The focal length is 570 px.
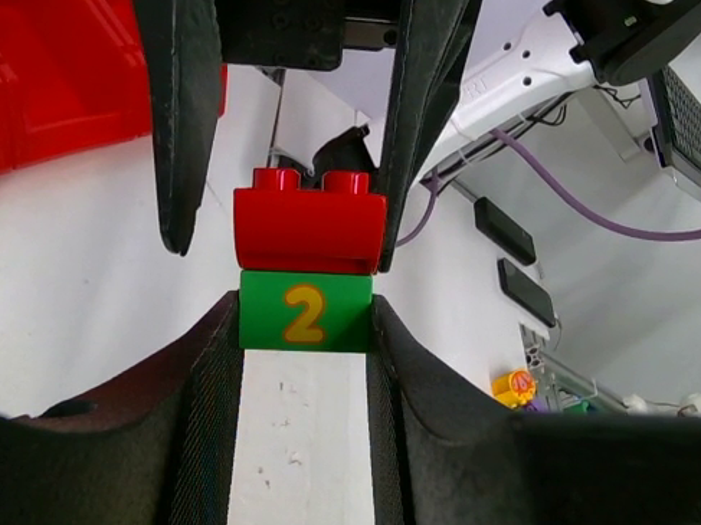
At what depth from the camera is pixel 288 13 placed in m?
0.165

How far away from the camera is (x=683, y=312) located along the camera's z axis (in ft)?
4.773

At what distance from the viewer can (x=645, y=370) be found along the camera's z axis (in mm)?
1666

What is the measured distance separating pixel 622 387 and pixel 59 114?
1.750 metres

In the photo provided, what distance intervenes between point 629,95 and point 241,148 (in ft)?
1.886

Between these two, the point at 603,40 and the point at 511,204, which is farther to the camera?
the point at 511,204

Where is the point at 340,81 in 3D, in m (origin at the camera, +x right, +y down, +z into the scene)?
(-0.015, -0.264, 0.807)

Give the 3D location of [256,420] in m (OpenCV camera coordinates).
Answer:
(-0.080, 0.134, 0.481)

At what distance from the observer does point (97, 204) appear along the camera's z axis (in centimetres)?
46.7

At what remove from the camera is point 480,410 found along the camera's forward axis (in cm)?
7.9

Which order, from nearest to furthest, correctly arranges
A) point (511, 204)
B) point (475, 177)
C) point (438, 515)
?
1. point (438, 515)
2. point (475, 177)
3. point (511, 204)

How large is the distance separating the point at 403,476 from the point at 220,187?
0.533 m

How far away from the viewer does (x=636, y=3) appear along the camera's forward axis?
39.9 cm

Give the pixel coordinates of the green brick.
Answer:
[338, 311]

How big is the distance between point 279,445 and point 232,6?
1.315 feet

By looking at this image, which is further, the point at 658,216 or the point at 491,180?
the point at 658,216

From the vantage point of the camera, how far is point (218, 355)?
104mm

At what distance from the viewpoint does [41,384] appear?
1.231 feet
